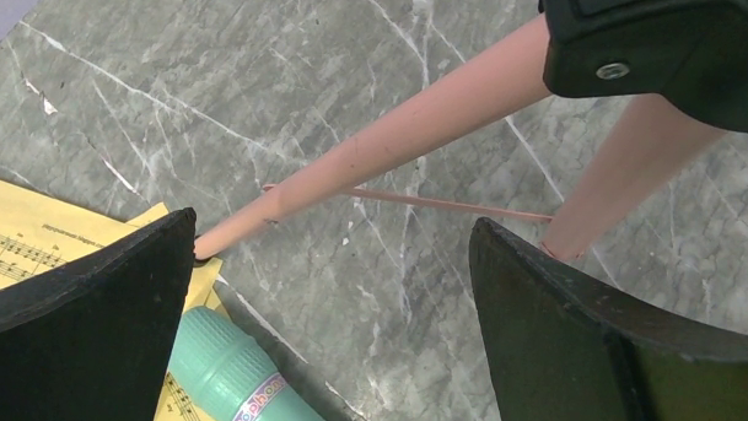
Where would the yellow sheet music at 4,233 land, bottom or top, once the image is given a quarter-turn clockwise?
top
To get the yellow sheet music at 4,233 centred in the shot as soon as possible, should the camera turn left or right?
left
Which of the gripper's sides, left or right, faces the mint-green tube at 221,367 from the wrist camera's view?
left
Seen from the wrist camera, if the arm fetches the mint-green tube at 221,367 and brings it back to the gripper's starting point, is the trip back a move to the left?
no
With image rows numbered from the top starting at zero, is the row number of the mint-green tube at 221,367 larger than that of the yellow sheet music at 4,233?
yes
